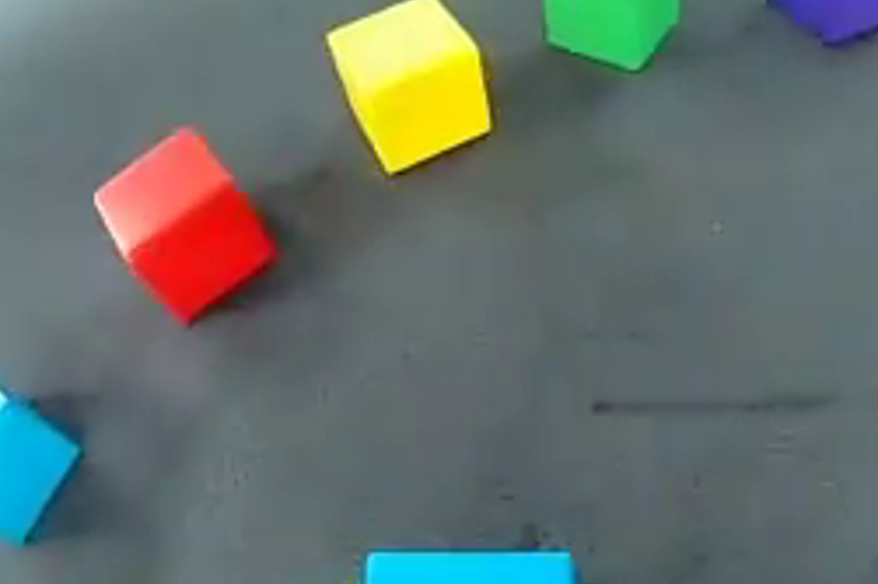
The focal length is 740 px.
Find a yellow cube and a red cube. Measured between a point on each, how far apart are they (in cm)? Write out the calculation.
Yellow cube: pixel (414, 78), depth ≈ 17.0 cm
Red cube: pixel (187, 236), depth ≈ 15.8 cm
Difference in the image plane ≈ 6.4 cm
Depth difference = 17.0 - 15.8 = 1.2 cm
Total distance = √(difference in the image plane² + depth difference²) = √(6.4² + 1.2²) = 6.5 cm
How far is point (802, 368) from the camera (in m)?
0.151
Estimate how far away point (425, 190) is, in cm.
18.7
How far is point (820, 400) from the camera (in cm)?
14.6
